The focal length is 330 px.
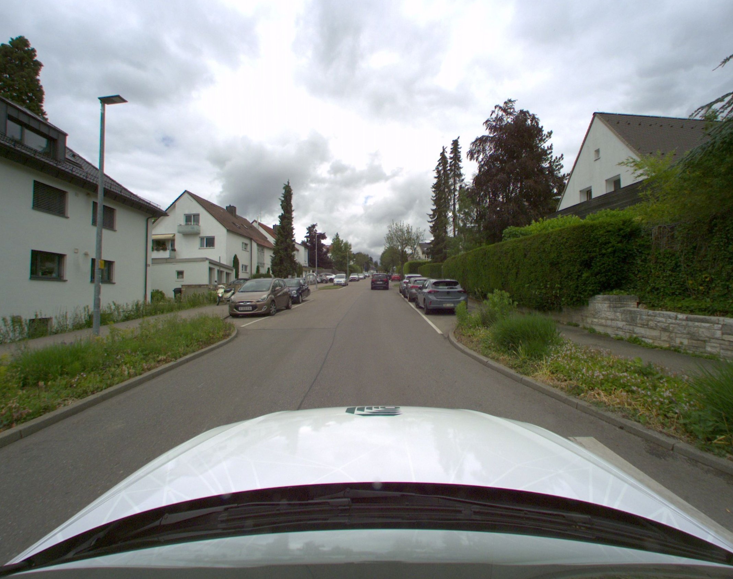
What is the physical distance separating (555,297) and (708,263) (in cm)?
357

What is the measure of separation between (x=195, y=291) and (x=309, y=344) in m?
13.2

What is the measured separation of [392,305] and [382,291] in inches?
456

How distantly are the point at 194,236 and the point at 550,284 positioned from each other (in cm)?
3797

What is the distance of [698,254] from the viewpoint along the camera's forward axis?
7.04 m

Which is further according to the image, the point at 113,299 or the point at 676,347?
the point at 113,299

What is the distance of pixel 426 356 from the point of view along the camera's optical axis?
657cm

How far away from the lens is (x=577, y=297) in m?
8.93

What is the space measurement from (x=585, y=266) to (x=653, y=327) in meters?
2.47

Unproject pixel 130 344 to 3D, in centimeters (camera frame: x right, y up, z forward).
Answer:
(-450, -103, 640)

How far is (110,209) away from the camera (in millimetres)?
17463

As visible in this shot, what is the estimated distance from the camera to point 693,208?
20.4 ft

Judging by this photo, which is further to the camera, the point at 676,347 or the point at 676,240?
the point at 676,240

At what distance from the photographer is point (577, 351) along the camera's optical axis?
19.1 feet

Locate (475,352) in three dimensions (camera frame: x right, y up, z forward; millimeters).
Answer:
(2130, -1208, 6552)

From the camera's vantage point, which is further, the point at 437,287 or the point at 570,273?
the point at 437,287

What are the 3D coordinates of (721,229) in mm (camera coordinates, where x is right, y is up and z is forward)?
(7197, 1210, 6681)

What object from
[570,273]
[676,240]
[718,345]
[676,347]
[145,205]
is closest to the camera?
[718,345]

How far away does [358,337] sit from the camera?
27.8 feet

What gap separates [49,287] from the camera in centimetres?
1392

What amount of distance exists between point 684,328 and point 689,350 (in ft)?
1.31

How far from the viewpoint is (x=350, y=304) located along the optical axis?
693 inches

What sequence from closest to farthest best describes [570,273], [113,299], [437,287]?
[570,273]
[437,287]
[113,299]
